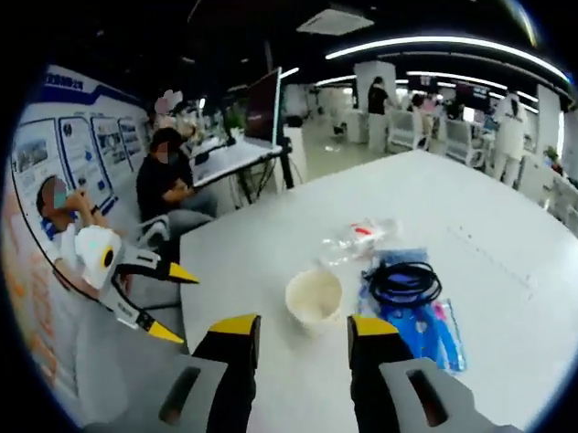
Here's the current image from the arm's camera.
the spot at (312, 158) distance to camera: 3.4 m
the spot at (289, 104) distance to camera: 4.6 m
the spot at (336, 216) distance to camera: 0.5 m
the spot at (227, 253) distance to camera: 0.4 m
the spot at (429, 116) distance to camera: 2.0 m
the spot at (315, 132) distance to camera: 4.9 m
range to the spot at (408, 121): 2.0 m
